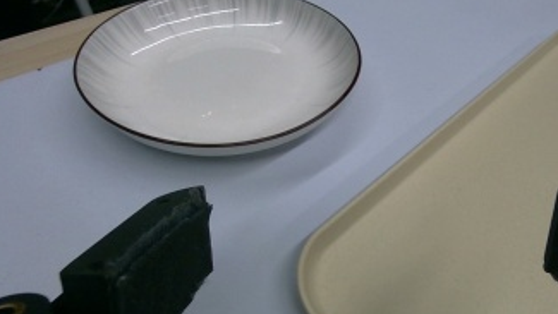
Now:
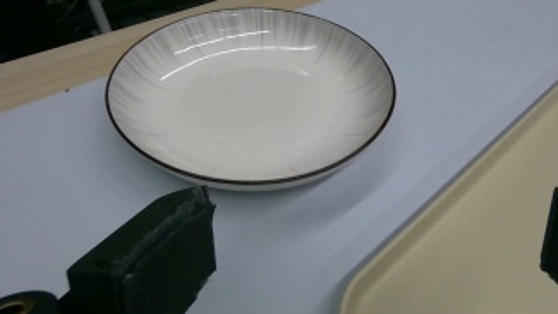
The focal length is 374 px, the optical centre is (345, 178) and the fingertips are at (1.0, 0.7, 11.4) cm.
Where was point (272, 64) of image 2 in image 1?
[244, 41]
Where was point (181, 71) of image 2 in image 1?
[152, 47]
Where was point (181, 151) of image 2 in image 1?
[152, 121]
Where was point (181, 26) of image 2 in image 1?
[152, 5]
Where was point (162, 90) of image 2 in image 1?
[133, 65]
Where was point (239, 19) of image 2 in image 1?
out of view
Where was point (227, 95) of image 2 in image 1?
[199, 70]
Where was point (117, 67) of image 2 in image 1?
[86, 43]
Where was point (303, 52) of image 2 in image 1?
[274, 28]
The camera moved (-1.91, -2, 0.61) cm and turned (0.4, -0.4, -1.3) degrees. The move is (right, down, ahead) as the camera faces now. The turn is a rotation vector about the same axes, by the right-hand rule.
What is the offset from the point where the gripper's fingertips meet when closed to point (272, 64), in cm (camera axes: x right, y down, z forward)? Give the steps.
In image 1: (244, 41)
Lens distortion: small
Without the rotation = (244, 41) rotated by (-0.4, 0.4, 1.3) degrees = (250, 42)
Shift in x = 250 - 272 = -22 px
Pixels from centre = 250 - 345 = -95 px
Depth = (focal length * move right - pixels from centre * move ahead) / shift = (374 * (-1.91) - (-95) * 0.61) / (-22) = (-714.34 - (-57.95)) / (-22) = -656.39 / (-22) = 29.8 cm
Right of the camera = (x - centre x) * depth / focal length = (272 - 345) * 29.8 / 374 = -5.8 cm
Down from the camera = (y - centre y) * depth / focal length = (64 - 178) * 29.8 / 374 = -9.1 cm
Offset = (right, down, depth) - fingertips = (-5.8, -9.1, 29.8) - (1.0, 0.7, 11.4) = (-6.8, -9.8, 18.4) cm
Would closing now pinch that exact spot? no
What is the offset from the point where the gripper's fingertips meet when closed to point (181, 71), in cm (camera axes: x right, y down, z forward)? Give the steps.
In image 1: (152, 47)
Lens distortion: small
Without the rotation = (152, 47) rotated by (-0.4, 0.4, 1.3) degrees = (159, 46)
Shift in y = 46 - 71 = -25 px
Pixels from centre = 46 - 178 = -132 px
Depth = (focal length * move down - pixels from centre * move ahead) / shift = (374 * (-2) - (-132) * 0.61) / (-25) = (-748 - (-80.52)) / (-25) = -667.48 / (-25) = 26.7 cm
Right of the camera = (x - centre x) * depth / focal length = (181 - 345) * 26.7 / 374 = -11.7 cm
Down from the camera = (y - centre y) * depth / focal length = (71 - 178) * 26.7 / 374 = -7.6 cm
Offset = (right, down, depth) - fingertips = (-11.7, -7.6, 26.7) - (1.0, 0.7, 11.4) = (-12.7, -8.3, 15.3) cm
Would closing now pinch that exact spot? no
